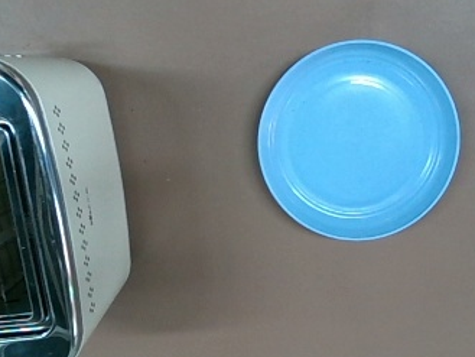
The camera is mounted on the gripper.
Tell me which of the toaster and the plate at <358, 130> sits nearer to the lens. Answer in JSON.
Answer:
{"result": "toaster"}
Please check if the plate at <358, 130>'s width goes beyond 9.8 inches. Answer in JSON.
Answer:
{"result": false}
